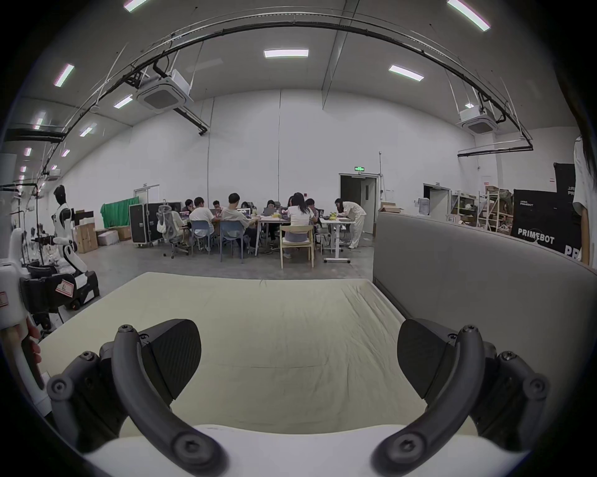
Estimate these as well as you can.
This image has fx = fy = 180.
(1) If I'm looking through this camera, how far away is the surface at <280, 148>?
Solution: 5.47m
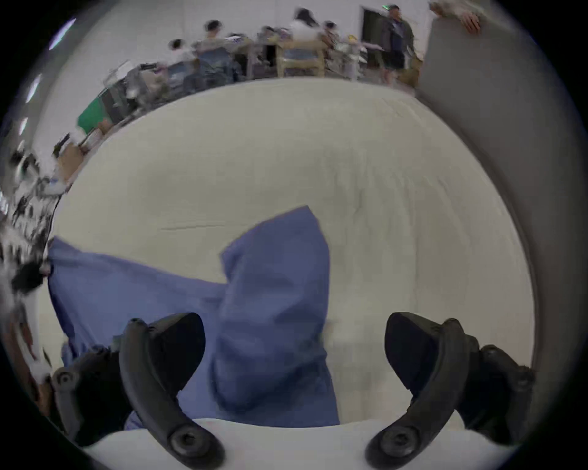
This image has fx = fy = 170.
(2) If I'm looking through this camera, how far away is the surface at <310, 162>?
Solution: 0.24m
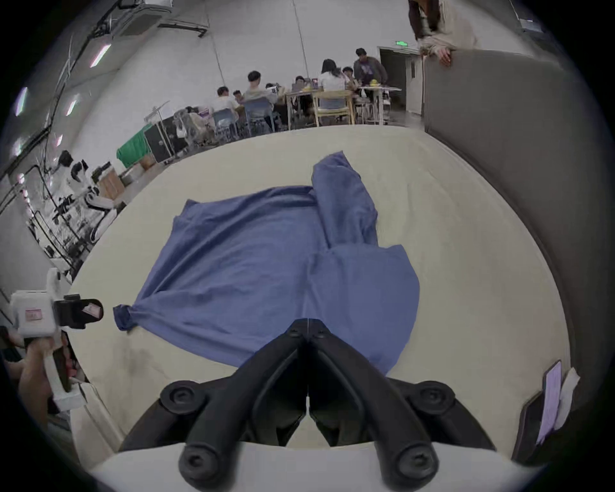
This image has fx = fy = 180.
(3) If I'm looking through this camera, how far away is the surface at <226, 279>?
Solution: 0.30m
